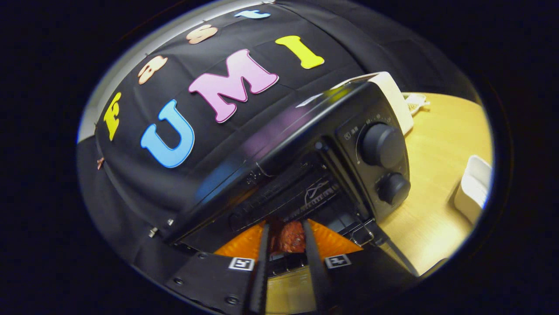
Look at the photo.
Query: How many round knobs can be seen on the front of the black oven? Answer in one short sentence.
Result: Two round knobs can be seen on the oven.
Query: How much extra distance from the camera does the point near (392, 94) have compared with the black toaster oven near (279, 144), in inches? A rough figure will do. Return JSON.
Result: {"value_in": 4}
Query: Distance of the spot at pixel (241, 170) from the lens, in inches? A rough figure will do. Return JSON.
Result: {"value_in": 4}
Query: What is the Euclidean distance between the point near (392, 94) and the black toaster oven near (279, 144), in inches? A rough figure will do. Return JSON.
Result: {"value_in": 10}
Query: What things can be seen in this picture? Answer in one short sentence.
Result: There is a black toaster oven, a pale wooden table, a white container, a reddish-brown item between orange gripper fingers, and a dark cloth with colourful letters.
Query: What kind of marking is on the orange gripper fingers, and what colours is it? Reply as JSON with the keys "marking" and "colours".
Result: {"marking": "square fiducial tag", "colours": ["black", "white"]}
